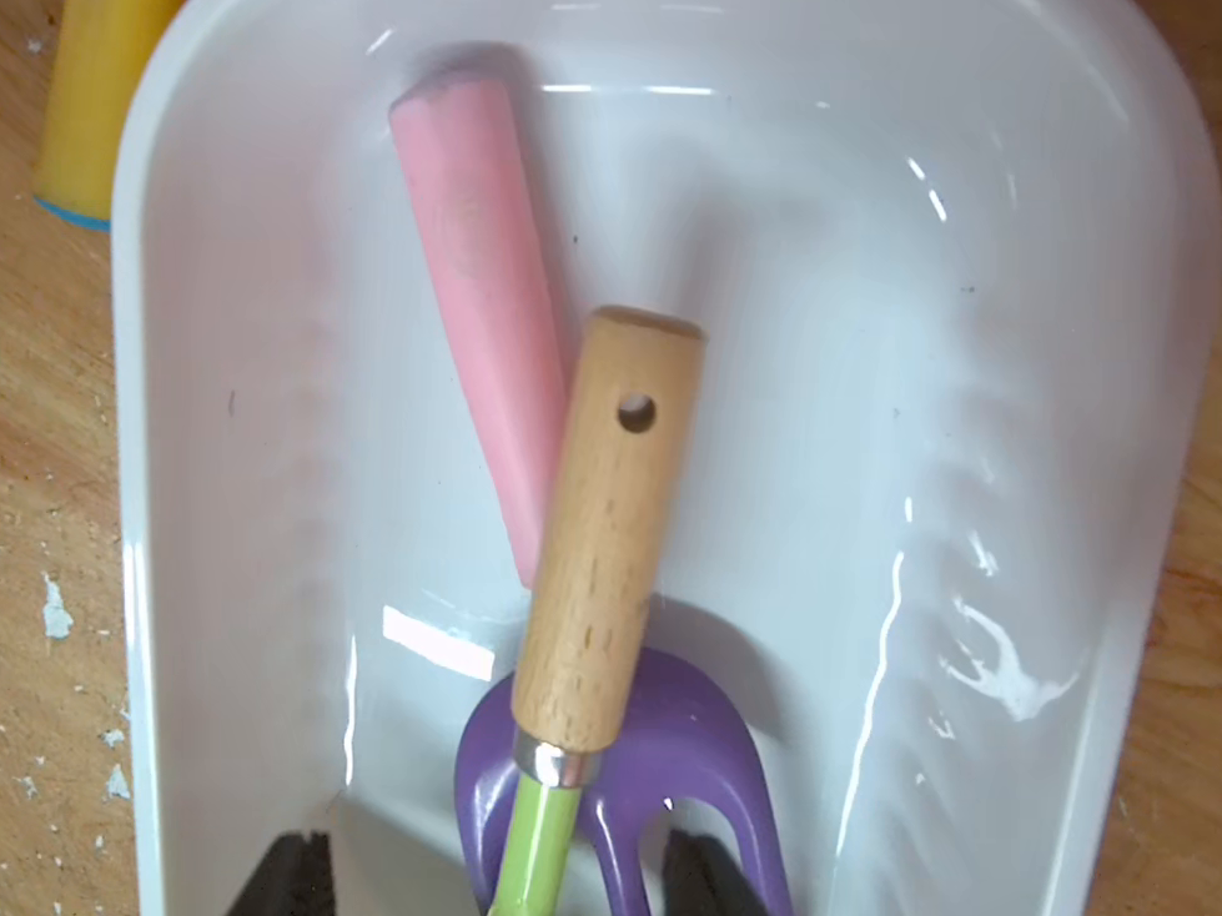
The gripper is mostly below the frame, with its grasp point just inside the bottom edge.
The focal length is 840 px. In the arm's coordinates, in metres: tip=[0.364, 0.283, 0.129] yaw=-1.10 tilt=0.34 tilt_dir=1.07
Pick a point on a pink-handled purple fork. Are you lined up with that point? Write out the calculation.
Pink-handled purple fork: at (483, 291)
Spot straight below the gripper: (592, 643)
Error right in the image: about -0.026 m
Error up in the image: about 0.059 m
Image right, in the arm's axes = (cos(yaw), sin(yaw)) = (cos(-1.10), sin(-1.10)) = (0.454, -0.891)
Image up, in the arm's axes = (-sin(yaw), cos(yaw)) = (0.891, 0.454)
Move = error right * image right + error up * image up = -0.026 * (0.454, -0.891) + 0.059 * (0.891, 0.454) = (0.041, 0.050) m
Goal = tip + move = (0.364, 0.283) + (0.041, 0.050) = (0.405, 0.333) m
Distance to move = sqrt(0.041^2 + 0.050^2) = 0.065 m
Lined up (within 0.02 m)? 0.065 >= 0.02, so no
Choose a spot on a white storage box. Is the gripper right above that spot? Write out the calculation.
White storage box: at (174, 331)
Spot straight below the gripper: (592, 643)
Error right in the image: about -0.079 m
Error up in the image: about 0.052 m
Image right, in the arm's axes = (cos(yaw), sin(yaw)) = (cos(-1.10), sin(-1.10)) = (0.454, -0.891)
Image up, in the arm's axes = (-sin(yaw), cos(yaw)) = (0.891, 0.454)
Move = error right * image right + error up * image up = -0.079 * (0.454, -0.891) + 0.052 * (0.891, 0.454) = (0.010, 0.094) m
Goal = tip + move = (0.364, 0.283) + (0.010, 0.094) = (0.374, 0.377) m
Distance to move = sqrt(0.010^2 + 0.094^2) = 0.095 m
Lined up (within 0.02 m)? 0.095 >= 0.02, so no
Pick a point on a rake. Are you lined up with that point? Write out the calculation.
Rake: at (607, 523)
Spot straight below the gripper: (592, 643)
Error right in the image: about 0.002 m
Error up in the image: about 0.021 m
Image right, in the arm's axes = (cos(yaw), sin(yaw)) = (cos(-1.10), sin(-1.10)) = (0.454, -0.891)
Image up, in the arm's axes = (-sin(yaw), cos(yaw)) = (0.891, 0.454)
Move = error right * image right + error up * image up = 0.002 * (0.454, -0.891) + 0.021 * (0.891, 0.454) = (0.020, 0.008) m
Goal = tip + move = (0.364, 0.283) + (0.020, 0.008) = (0.384, 0.291) m
Distance to move = sqrt(0.020^2 + 0.008^2) = 0.022 m
Lined up (within 0.02 m)? 0.022 >= 0.02, so no
